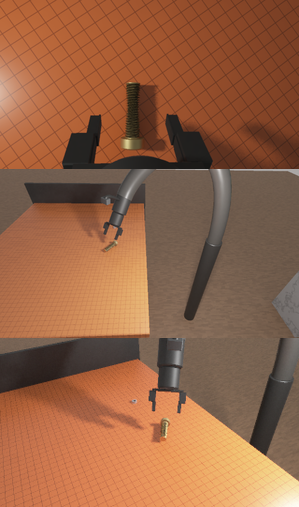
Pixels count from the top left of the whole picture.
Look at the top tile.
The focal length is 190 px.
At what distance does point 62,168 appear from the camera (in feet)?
0.78

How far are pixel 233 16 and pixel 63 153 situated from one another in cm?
31.3

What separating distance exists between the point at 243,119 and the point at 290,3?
19.5 centimetres

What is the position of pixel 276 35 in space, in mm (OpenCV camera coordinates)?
(188, -72, 317)

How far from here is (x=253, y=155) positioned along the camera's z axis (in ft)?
0.94

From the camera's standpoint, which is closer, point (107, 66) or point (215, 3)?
point (107, 66)

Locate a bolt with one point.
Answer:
[133, 120]

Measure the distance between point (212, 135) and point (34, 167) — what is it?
0.812 ft

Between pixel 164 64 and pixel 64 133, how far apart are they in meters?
0.17

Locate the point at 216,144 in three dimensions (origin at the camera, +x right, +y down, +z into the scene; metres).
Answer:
(0.093, 0.086, 0.280)

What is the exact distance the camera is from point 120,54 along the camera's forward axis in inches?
10.59

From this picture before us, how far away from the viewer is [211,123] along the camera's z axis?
28.2cm

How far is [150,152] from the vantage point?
261 millimetres

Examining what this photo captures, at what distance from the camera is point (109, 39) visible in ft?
0.88

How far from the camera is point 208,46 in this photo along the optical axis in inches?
11.60

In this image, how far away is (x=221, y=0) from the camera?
12.08 inches

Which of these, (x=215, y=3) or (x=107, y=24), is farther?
(x=215, y=3)
